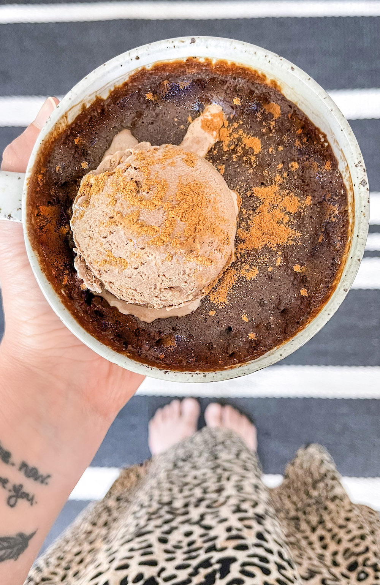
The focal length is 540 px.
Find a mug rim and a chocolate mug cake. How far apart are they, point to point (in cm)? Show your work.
Mug rim: at (355, 174), depth ≈ 17.2 cm
Chocolate mug cake: at (247, 245), depth ≈ 18.0 cm
Gap across the image ≈ 4.0 cm
Depth gap = 18.0 - 17.2 = 0.8 cm
Distance = sqrt(gap across the image^2 + depth gap^2) = sqrt(4.0^2 + 0.8^2) = 4.1 cm
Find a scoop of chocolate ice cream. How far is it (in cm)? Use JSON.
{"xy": [155, 223], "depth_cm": 15.9}
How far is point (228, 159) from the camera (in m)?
0.18
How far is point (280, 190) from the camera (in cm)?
18.0
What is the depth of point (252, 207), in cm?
17.8
